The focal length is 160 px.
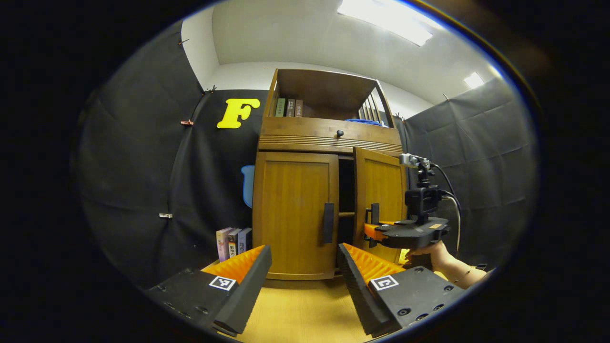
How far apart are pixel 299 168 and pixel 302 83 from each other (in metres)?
0.681

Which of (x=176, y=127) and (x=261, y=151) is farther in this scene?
(x=176, y=127)

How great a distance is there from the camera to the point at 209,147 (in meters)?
0.884

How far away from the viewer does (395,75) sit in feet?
5.713

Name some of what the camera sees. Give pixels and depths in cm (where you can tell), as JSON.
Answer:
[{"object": "wooden cabinet", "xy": [329, 138], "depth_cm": 52.9}, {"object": "yellow floor", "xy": [300, 314]}]

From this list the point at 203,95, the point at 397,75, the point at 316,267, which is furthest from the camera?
the point at 397,75

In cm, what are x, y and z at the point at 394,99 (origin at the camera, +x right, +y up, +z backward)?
(144.2, 132.8, -181.6)

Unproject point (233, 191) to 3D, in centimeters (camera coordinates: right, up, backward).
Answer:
(-43.3, -13.0, -88.3)

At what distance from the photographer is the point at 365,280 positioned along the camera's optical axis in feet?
0.228

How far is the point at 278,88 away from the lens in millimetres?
790

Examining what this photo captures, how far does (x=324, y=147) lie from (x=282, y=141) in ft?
0.479

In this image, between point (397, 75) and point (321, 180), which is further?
point (397, 75)

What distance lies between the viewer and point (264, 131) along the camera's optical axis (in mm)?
526

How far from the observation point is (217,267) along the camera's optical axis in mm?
84

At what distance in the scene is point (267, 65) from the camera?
6.064ft

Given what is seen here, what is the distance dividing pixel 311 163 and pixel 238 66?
2.583 meters

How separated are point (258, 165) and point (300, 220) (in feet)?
0.827

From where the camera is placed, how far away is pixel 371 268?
0.275 ft
